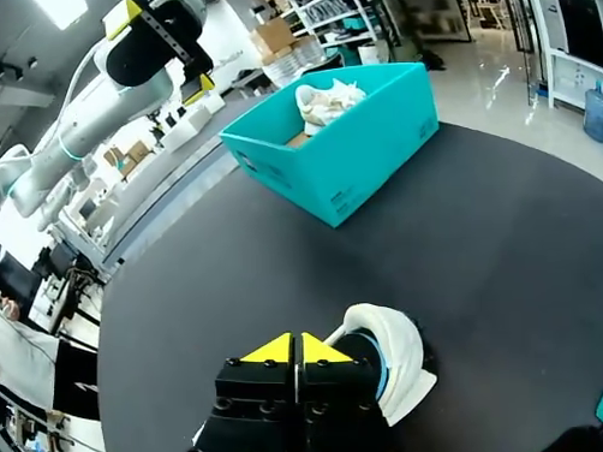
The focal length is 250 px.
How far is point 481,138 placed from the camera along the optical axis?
0.347 meters

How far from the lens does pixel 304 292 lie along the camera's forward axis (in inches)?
12.57

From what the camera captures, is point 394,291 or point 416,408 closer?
point 416,408

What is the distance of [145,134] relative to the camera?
11.204 feet

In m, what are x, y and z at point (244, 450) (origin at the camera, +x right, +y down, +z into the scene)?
(-0.015, 0.058, 0.045)

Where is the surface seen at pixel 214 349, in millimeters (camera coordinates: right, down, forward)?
(-127, 177, 320)

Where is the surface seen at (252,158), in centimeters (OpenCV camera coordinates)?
(-9.0, -12.8, 45.6)

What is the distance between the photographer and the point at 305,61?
2.276m

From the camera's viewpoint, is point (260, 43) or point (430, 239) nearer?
point (430, 239)

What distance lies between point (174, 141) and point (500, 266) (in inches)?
77.07

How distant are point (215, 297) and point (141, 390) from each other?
24.2cm

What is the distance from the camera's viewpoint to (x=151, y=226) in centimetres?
102.2

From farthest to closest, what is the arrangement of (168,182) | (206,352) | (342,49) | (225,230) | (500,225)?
1. (342,49)
2. (168,182)
3. (225,230)
4. (206,352)
5. (500,225)

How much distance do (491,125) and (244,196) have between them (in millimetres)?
1977

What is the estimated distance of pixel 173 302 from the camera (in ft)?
1.444

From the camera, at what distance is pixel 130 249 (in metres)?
0.993

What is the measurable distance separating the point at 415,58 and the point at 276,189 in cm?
313.3

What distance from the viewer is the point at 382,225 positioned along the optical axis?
13.15 inches

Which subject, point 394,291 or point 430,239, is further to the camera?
point 430,239

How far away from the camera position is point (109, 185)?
3341mm

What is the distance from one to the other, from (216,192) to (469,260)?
0.618m

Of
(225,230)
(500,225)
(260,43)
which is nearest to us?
(500,225)

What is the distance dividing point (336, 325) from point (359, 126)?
250 millimetres
